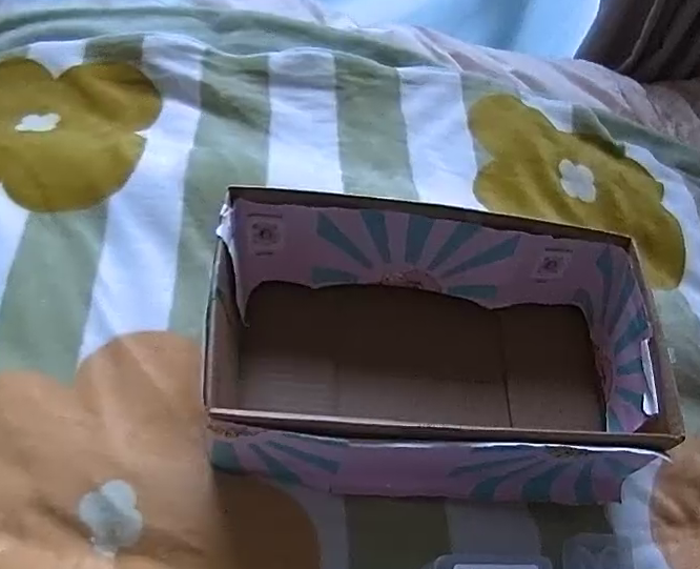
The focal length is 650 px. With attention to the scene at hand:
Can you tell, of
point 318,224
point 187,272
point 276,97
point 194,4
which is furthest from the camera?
point 194,4

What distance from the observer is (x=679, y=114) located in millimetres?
867

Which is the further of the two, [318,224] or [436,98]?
[436,98]

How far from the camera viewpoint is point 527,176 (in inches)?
25.65

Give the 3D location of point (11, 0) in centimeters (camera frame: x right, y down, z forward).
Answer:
(-45.3, -43.2, 77.5)

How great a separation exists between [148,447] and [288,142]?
0.349m

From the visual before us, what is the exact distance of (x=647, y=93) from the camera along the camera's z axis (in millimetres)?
888

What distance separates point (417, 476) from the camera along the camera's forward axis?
0.415 metres

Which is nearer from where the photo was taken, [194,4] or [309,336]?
[309,336]

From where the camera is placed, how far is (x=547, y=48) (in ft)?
3.568

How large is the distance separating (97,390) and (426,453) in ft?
0.773

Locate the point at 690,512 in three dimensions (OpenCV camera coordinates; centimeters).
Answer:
(30.1, 17.5, 47.7)

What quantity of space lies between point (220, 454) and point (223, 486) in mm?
27

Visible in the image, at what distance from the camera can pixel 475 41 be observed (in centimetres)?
111.5

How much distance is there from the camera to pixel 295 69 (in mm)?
693

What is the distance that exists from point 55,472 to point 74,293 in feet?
0.502

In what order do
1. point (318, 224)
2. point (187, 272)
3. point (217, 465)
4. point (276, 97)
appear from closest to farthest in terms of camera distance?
point (217, 465), point (318, 224), point (187, 272), point (276, 97)

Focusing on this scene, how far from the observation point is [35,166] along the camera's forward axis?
1.773 feet

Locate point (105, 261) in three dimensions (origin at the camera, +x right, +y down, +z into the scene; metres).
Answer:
(-0.197, -0.023, 0.503)

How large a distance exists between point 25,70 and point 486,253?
546 mm

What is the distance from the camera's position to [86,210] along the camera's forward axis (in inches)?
20.67

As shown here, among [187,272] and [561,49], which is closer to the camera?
[187,272]

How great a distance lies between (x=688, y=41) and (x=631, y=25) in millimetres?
115
